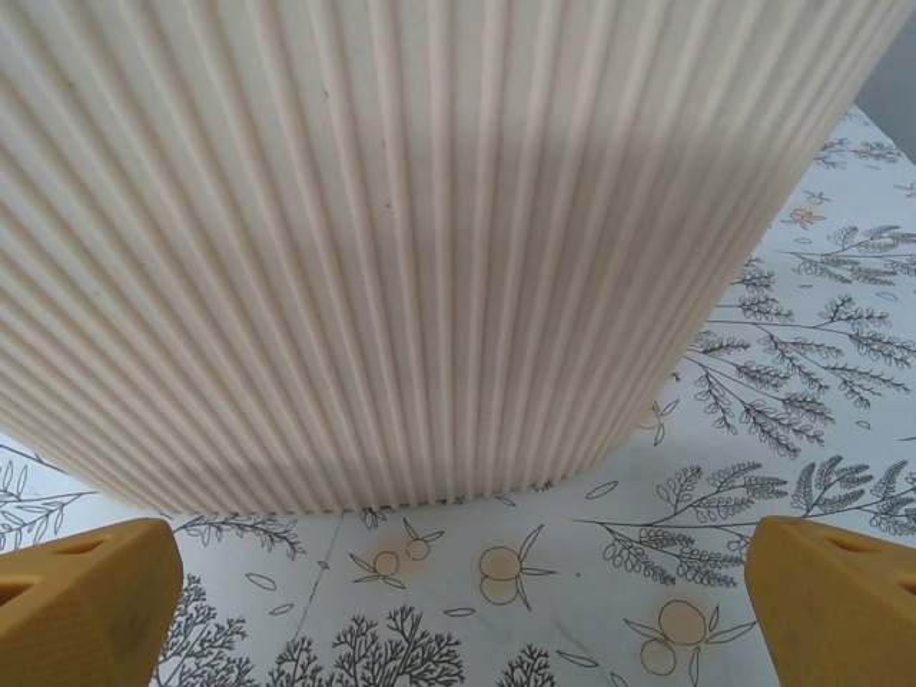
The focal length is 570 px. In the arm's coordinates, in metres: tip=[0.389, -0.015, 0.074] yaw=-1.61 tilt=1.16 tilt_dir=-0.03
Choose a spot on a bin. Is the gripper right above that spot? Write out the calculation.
Bin: at (430, 244)
Going straight down, the gripper lands at: (466, 635)
Error right in the image ~ -0.004 m
Error up in the image ~ 0.030 m
Image right, in the arm's axes = (cos(yaw), sin(yaw)) = (cos(-1.61), sin(-1.61)) = (-0.039, -0.999)
Image up, in the arm's axes = (-sin(yaw), cos(yaw)) = (0.999, -0.039)
Move = error right * image right + error up * image up = -0.004 * (-0.039, -0.999) + 0.030 * (0.999, -0.039) = (0.030, 0.003) m
Target = tip + move = (0.389, -0.015) + (0.030, 0.003) = (0.419, -0.012) m
Distance to move = sqrt(0.030**2 + 0.003**2) = 0.030 m
Lined up (within 0.02 m)? 0.030 >= 0.02, so no
